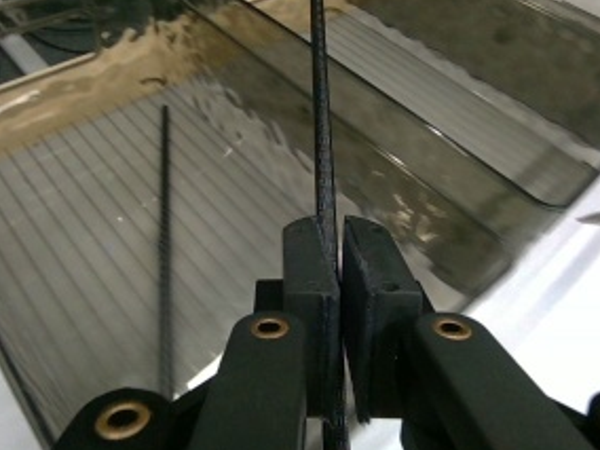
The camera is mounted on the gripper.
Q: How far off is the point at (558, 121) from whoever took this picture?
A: about 0.325 metres
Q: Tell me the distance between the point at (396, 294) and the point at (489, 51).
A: about 0.316 metres
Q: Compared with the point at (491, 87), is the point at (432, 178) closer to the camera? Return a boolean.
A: true
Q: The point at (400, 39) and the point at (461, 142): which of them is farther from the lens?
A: the point at (400, 39)
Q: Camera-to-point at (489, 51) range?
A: about 0.334 metres
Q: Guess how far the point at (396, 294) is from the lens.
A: about 0.077 metres
